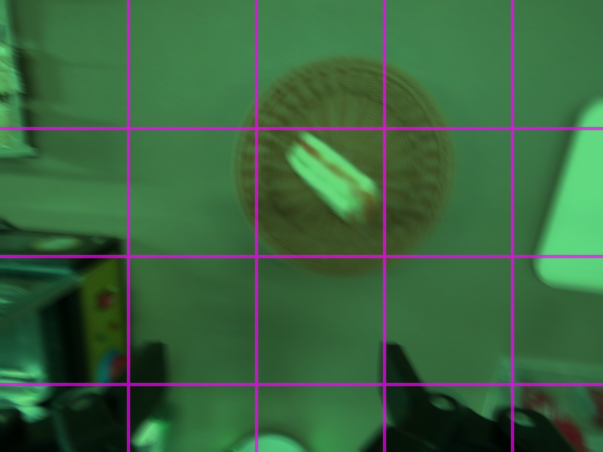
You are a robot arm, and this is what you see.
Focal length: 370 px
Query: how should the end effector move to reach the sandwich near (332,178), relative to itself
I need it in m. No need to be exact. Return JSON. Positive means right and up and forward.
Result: {"right_m": 0.05, "up_m": 0.07, "forward_m": 0.29}
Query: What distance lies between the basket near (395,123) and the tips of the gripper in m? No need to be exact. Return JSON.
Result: {"result_m": 0.42}
